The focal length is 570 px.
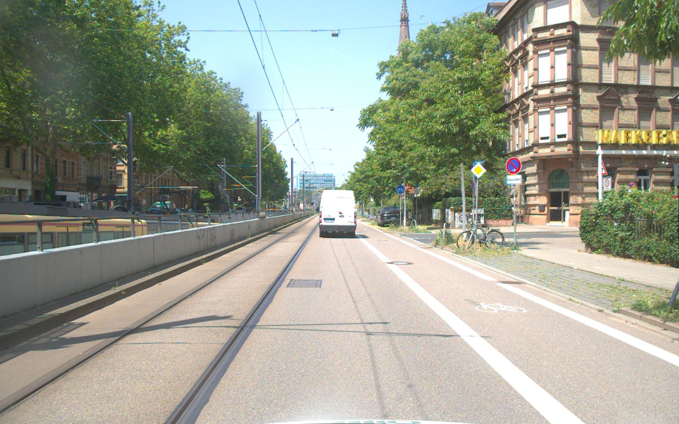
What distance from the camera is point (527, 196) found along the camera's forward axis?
41747 millimetres

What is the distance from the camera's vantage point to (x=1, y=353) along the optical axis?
20.1 feet

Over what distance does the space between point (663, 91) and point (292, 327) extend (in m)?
40.6

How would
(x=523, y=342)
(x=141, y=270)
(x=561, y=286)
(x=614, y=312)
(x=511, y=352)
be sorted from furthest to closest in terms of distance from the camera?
(x=141, y=270) → (x=561, y=286) → (x=614, y=312) → (x=523, y=342) → (x=511, y=352)

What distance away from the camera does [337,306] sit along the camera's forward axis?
9.03 m

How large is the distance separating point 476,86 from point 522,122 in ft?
71.5

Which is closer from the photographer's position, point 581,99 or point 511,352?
point 511,352

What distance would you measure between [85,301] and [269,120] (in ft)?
90.2

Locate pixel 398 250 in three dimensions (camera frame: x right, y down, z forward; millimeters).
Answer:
(2008, 1516, 21717)

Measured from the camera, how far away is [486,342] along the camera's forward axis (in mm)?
6719

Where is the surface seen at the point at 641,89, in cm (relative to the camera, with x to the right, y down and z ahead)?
(2041, -782, 3927)

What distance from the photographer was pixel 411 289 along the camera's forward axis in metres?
11.2

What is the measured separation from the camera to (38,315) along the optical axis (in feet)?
24.8

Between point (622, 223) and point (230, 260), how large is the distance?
38.1 feet

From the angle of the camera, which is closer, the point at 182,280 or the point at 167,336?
the point at 167,336

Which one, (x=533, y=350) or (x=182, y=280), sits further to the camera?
(x=182, y=280)

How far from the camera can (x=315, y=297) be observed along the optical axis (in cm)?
990

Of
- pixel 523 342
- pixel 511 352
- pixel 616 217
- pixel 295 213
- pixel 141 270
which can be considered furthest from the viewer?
pixel 295 213

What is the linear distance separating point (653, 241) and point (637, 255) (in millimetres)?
883

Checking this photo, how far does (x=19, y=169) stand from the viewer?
59316mm

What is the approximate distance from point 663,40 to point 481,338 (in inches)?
148

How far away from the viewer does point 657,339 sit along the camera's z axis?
6.93 metres

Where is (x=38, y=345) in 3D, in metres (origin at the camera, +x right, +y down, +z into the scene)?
(-3.50, 1.49, 6.51)
